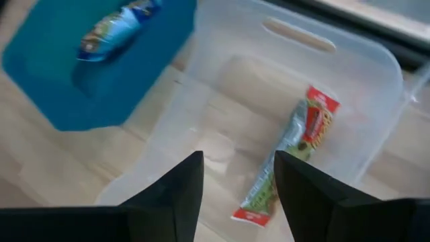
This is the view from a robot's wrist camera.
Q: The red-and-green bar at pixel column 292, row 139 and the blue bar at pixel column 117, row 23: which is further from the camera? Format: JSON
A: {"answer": "blue bar"}
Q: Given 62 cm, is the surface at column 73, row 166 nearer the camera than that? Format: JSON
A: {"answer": true}
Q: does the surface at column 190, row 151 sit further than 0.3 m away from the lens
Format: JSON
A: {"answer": false}
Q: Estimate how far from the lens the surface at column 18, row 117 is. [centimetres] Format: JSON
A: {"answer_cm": 29.7}
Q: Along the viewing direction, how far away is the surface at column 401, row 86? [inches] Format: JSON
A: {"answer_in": 7.3}
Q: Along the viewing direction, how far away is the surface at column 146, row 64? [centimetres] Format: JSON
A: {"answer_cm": 21.4}
